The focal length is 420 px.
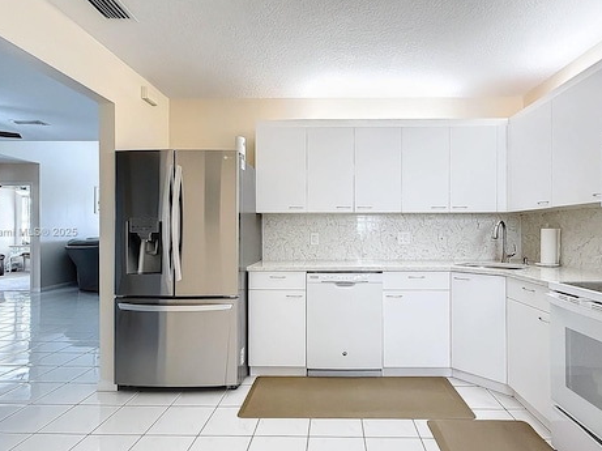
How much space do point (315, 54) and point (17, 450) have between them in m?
3.07

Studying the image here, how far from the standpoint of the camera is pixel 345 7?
243cm

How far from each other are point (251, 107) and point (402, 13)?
6.60 feet

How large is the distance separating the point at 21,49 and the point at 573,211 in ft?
12.3

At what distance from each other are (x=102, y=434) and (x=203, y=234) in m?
1.39

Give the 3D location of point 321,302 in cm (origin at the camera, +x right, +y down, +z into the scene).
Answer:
(18, 63, 337)

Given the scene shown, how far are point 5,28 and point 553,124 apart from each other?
10.7 ft

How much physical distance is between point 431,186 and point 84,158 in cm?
865

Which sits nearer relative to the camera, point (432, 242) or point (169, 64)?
point (169, 64)

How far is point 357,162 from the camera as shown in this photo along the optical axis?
12.2 feet

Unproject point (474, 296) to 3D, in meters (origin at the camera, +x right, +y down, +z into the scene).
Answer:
(1.34, 0.54, 3.11)

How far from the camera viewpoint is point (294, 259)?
13.3ft

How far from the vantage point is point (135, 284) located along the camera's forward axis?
10.2ft

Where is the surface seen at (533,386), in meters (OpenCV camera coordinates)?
(1.47, 1.01, 2.51)

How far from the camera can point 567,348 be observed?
1997 millimetres

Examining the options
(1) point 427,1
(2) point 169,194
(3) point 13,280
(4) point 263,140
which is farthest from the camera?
(3) point 13,280

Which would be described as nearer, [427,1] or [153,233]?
[427,1]

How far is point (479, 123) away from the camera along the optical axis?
3.60m

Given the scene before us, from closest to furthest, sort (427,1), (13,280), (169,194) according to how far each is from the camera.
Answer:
(427,1) → (169,194) → (13,280)

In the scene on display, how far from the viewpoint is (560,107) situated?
8.78 feet

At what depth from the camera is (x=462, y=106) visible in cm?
398

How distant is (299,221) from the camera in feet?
13.4
